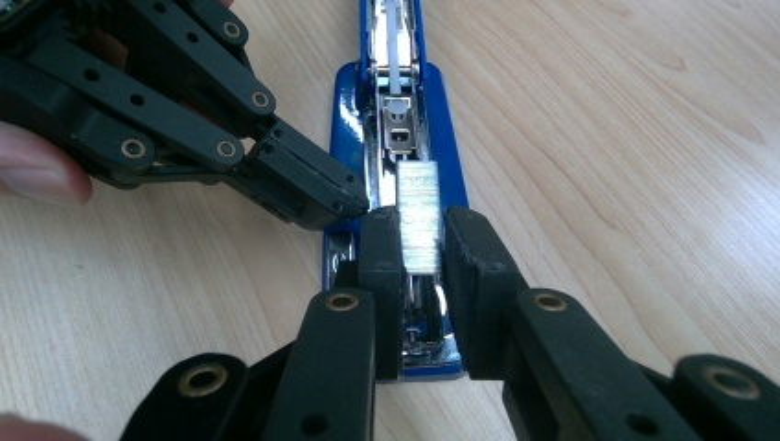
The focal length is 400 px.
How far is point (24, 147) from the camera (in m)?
0.08
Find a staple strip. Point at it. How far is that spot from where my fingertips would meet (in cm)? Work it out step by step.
Where the fingertips would meet: pixel (420, 243), depth: about 11.2 cm
Staple strip: pixel (418, 215), depth: about 9.7 cm
Ahead = object depth - fingertip depth = 9.7 - 11.2 = -1.5 cm
Right of the fingertips: about -0.2 cm
Down from the fingertips: about -0.8 cm
Straight-line distance = sqrt(ahead^2 + right^2 + down^2) = sqrt((-1.5)^2 + (-0.2)^2 + (-0.8)^2) = 1.7 cm
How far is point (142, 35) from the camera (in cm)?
10.5
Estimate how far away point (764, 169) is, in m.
0.18
